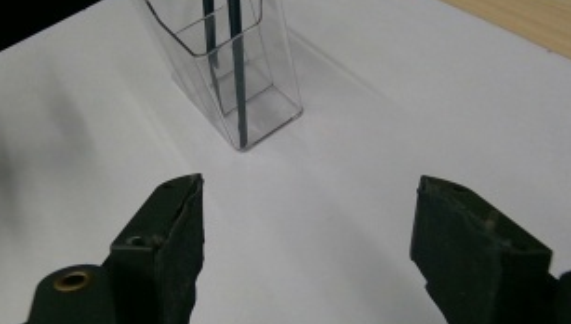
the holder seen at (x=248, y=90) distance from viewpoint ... 0.258 m
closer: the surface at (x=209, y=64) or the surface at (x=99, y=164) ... The surface at (x=209, y=64)
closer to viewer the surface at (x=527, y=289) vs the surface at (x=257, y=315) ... The surface at (x=527, y=289)
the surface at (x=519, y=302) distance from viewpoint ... 0.069 m
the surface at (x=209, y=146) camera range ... 0.304 m
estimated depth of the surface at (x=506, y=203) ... 0.234 m
